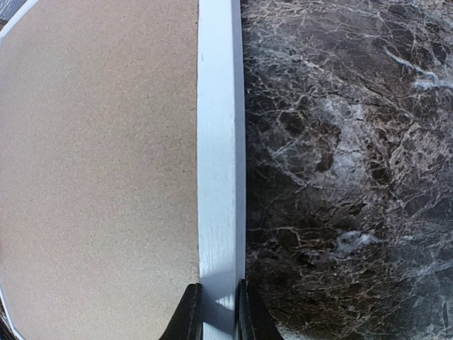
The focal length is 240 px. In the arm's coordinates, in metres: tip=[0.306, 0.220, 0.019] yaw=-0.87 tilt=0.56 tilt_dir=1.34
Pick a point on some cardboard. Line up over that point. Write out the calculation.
Cardboard: pixel (100, 254)
Going straight down, the gripper lands at: (221, 293)
Offset right in the picture ≈ -0.073 m
Offset up in the picture ≈ 0.005 m
Picture right, in the arm's axes = (cos(yaw), sin(yaw)) = (cos(-0.87), sin(-0.87)) = (0.645, -0.764)
Picture up, in the arm's axes = (-sin(yaw), cos(yaw)) = (0.764, 0.645)
Move = offset right × picture right + offset up × picture up = -0.073 × (0.645, -0.764) + 0.005 × (0.764, 0.645) = (-0.043, 0.059) m
Goal = tip + move = (0.306, 0.220) + (-0.043, 0.059) = (0.263, 0.279) m
Length of the move = √((-0.043)² + 0.059²) = 0.073 m
Lined up before the move (within 0.02 m)? 0.073 ≥ 0.02, so no
